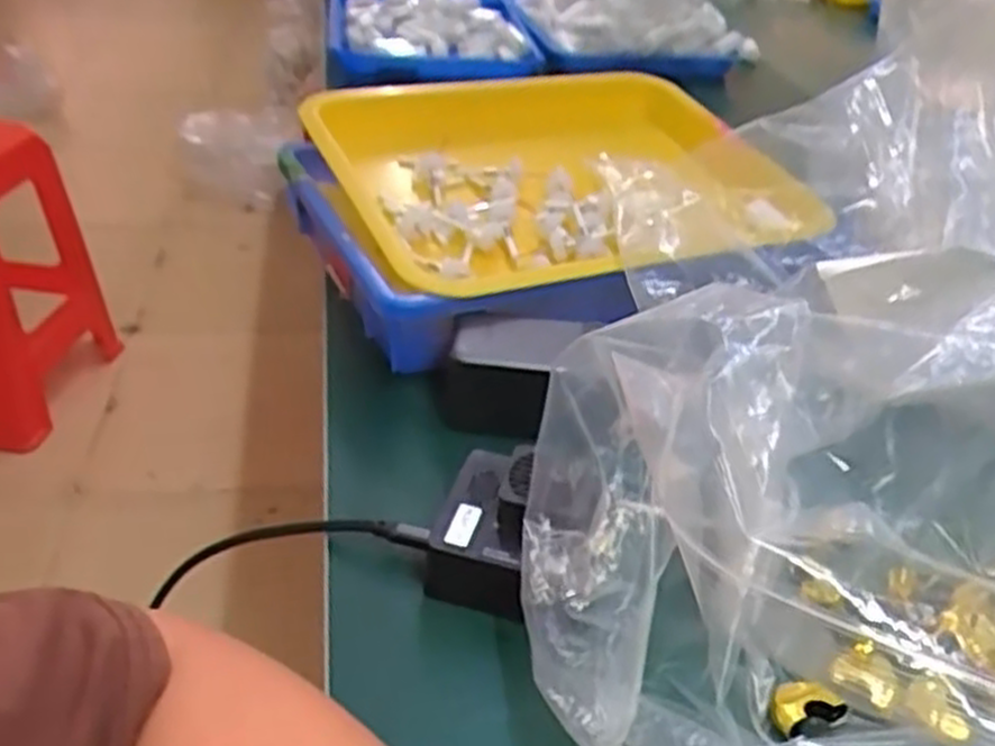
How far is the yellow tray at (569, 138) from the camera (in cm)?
64.1
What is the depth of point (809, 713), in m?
0.35
